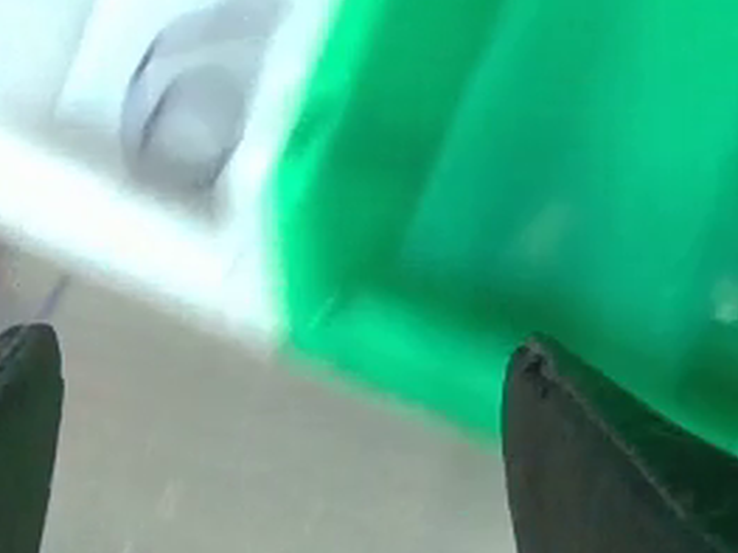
The z-distance from the camera to the spot at (225, 183) is 34 cm.
The z-distance from the camera to the spot at (705, 175) is 31 cm.
The z-distance from the camera to the spot at (200, 88) is 35 cm.
The z-distance from the camera to the spot at (430, 88) is 30 cm.
The z-distance from the camera to the spot at (284, 470) is 34 cm.
The z-distance from the camera to the spot at (411, 200) is 32 cm.
